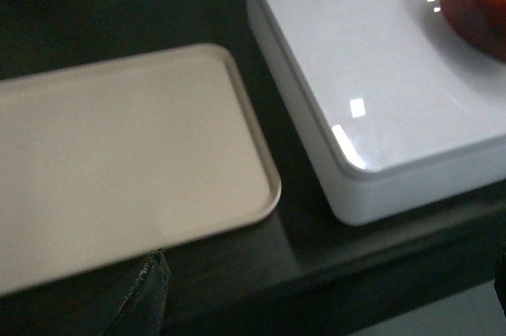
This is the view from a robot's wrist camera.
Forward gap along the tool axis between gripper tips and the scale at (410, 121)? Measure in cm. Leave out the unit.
19.5
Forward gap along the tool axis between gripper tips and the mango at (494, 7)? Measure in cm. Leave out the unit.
23.3
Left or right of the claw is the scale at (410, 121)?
right
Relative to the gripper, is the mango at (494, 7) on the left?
No.
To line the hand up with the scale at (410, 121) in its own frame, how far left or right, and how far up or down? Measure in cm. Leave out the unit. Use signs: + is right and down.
(7.7, 4.0)
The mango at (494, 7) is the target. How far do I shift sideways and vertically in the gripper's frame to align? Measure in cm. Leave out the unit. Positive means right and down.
(13.7, -3.2)
